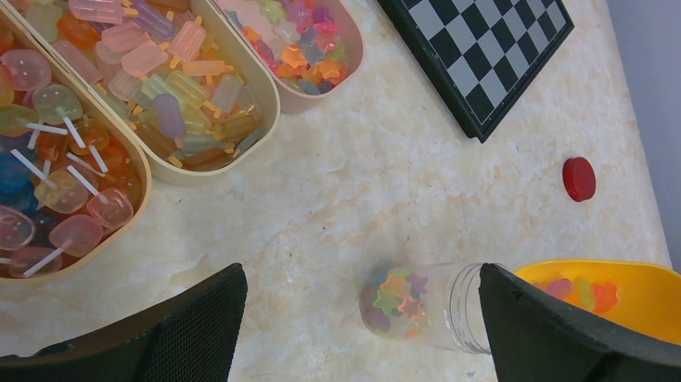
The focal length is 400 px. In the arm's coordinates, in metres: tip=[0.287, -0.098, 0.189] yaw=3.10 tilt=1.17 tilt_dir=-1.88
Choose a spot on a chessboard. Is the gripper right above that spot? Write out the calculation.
Chessboard: at (482, 44)
Where the gripper would land: (237, 293)
Gap right in the picture ≈ 0.252 m
Gap up in the picture ≈ 0.291 m
Picture right, in the arm's axes = (cos(yaw), sin(yaw)) = (cos(3.10), sin(3.10)) = (-0.999, 0.042)
Picture up, in the arm's axes = (-sin(yaw), cos(yaw)) = (-0.042, -0.999)
Move = gap right × picture right + gap up × picture up = 0.252 × (-0.999, 0.042) + 0.291 × (-0.042, -0.999) = (-0.264, -0.280) m
New position = tip + move = (0.287, -0.098) + (-0.264, -0.280) = (0.023, -0.378) m
Length of the move = √((-0.264)² + (-0.280)²) = 0.385 m
Lined up (within 0.02 m)? 0.385 ≥ 0.02, so no
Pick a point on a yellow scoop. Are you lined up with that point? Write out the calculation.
Yellow scoop: at (636, 294)
Where the gripper would land: (237, 293)
Gap right in the picture ≈ 0.216 m
Gap up in the picture ≈ -0.002 m
Picture right, in the arm's axes = (cos(yaw), sin(yaw)) = (cos(3.10), sin(3.10)) = (-0.999, 0.042)
Picture up, in the arm's axes = (-sin(yaw), cos(yaw)) = (-0.042, -0.999)
Move = gap right × picture right + gap up × picture up = 0.216 × (-0.999, 0.042) + (-0.002) × (-0.042, -0.999) = (-0.216, 0.011) m
New position = tip + move = (0.287, -0.098) + (-0.216, 0.011) = (0.071, -0.087) m
Length of the move = √((-0.216)² + 0.011²) = 0.216 m
Lined up (within 0.02 m)? 0.216 ≥ 0.02, so no
